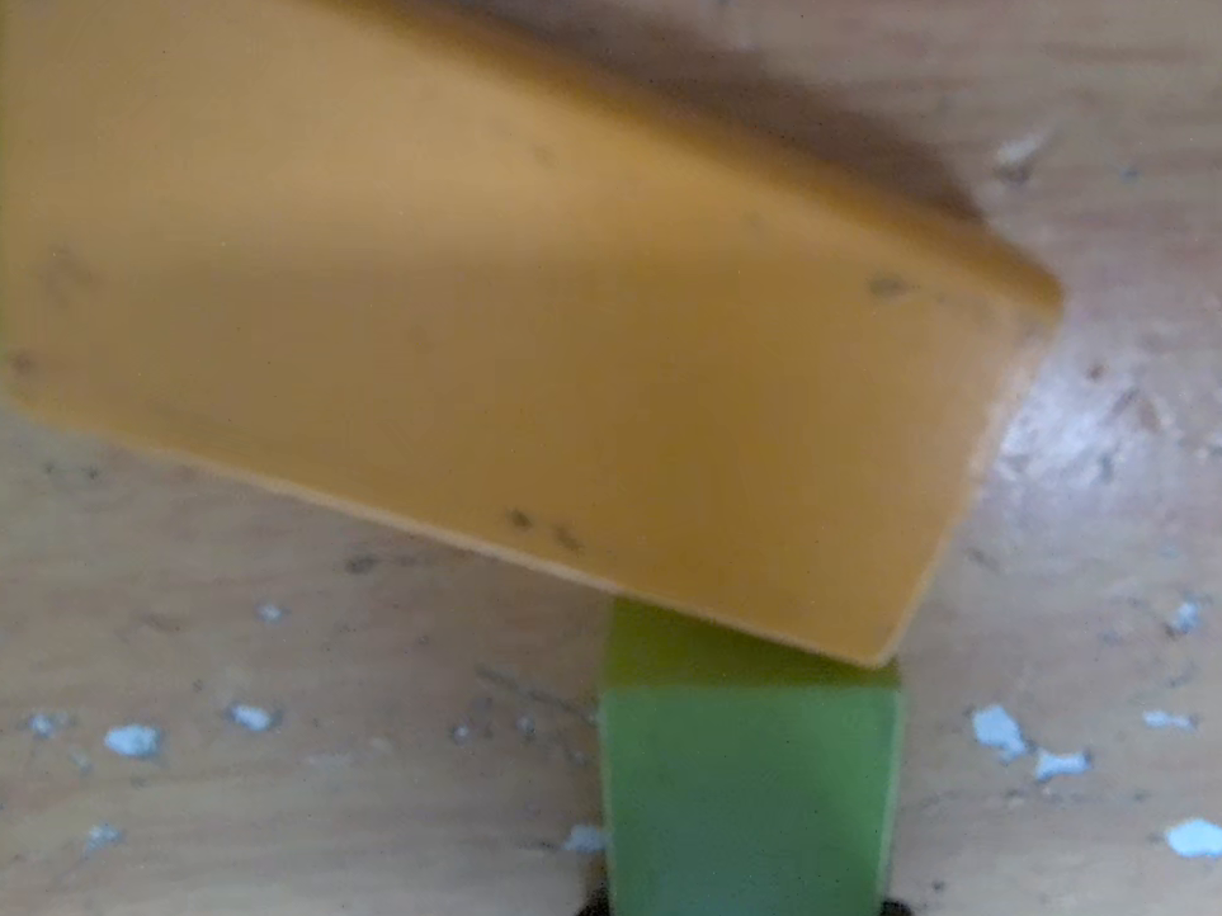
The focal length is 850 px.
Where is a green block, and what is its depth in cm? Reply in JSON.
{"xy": [753, 760], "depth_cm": 6.9}
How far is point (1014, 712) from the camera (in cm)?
8.5
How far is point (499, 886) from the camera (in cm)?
9.2
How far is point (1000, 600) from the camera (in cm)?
7.9
